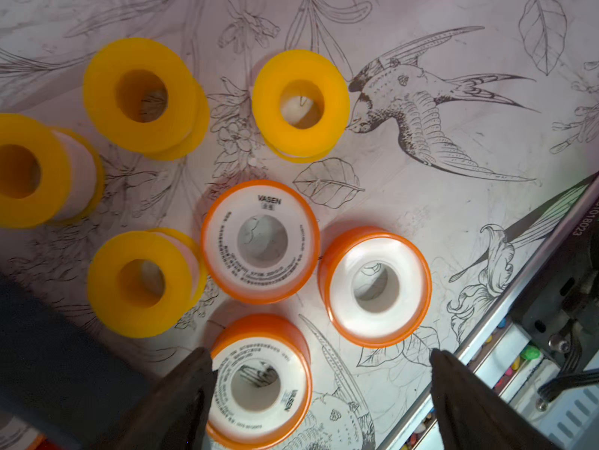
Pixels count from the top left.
**Question:** To reach the yellow spool at (134, 68) from the image centre, should the gripper move away from or towards the image's right edge?
**Answer:** Away from

**Question:** Rotate this image 180 degrees: would the labelled spool at (376, 310) then appear higher than the printed spool at (259, 231)?
**Answer:** Yes

**Question:** In a pixel editor, which arrow, right or left, would you hold to drag a marker placed on the printed spool at (259, 231) over to the yellow spool at (134, 68)?
**Answer:** Left

